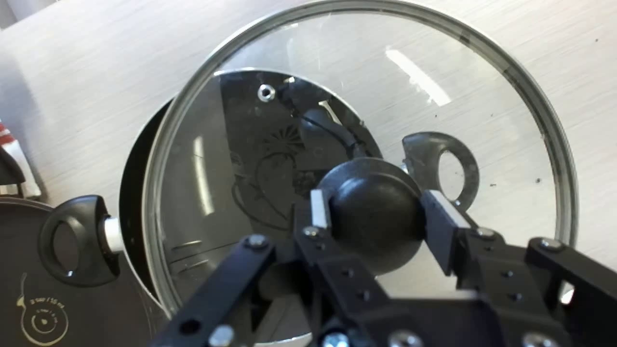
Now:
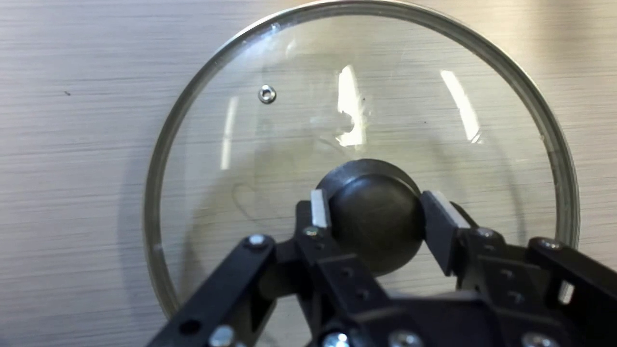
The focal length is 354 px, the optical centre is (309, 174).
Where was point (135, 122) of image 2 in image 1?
out of view
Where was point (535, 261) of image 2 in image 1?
on the gripper
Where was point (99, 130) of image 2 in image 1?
out of view
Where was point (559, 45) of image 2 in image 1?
out of view
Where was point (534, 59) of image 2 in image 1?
out of view
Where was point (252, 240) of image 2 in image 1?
on the gripper
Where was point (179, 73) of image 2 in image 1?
out of view
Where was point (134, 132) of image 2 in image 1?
out of view
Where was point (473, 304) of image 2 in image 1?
on the gripper
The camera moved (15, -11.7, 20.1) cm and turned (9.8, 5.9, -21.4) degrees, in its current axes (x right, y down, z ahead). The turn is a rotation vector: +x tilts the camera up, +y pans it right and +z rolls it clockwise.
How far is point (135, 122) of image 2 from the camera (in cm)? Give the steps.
Same point in image 1: out of view, so can't triangulate
Depth ~ 23.0 cm
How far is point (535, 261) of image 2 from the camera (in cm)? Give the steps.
Same point in image 1: it moves with the camera, so can't triangulate
Depth ~ 11.8 cm
